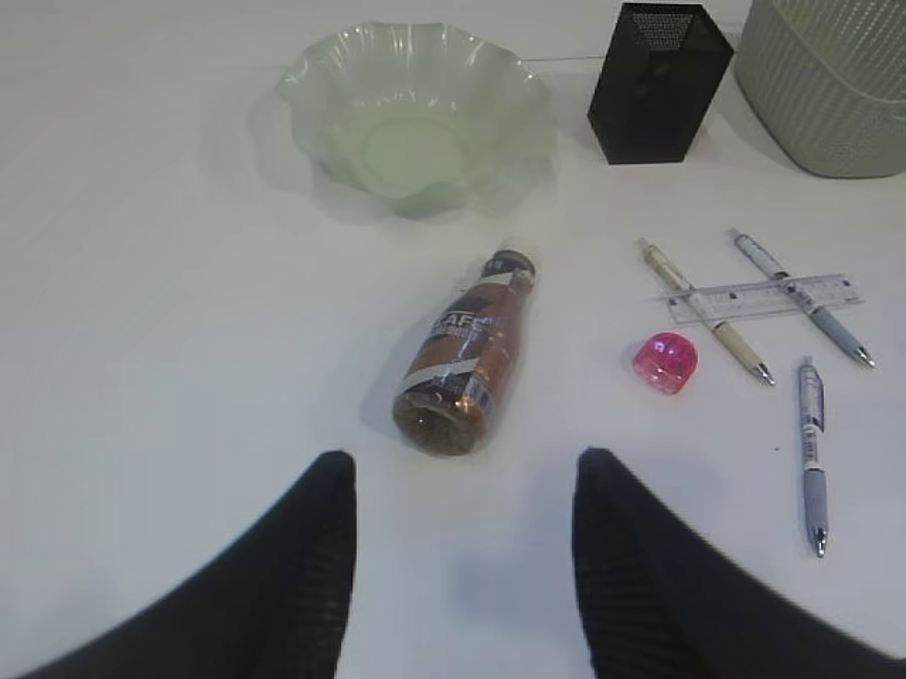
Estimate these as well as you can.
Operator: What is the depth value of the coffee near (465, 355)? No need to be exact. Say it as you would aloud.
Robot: Forty centimetres.
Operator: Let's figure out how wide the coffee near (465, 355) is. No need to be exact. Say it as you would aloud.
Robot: Six centimetres.
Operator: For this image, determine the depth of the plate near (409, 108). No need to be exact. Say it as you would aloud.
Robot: Sixty-two centimetres.
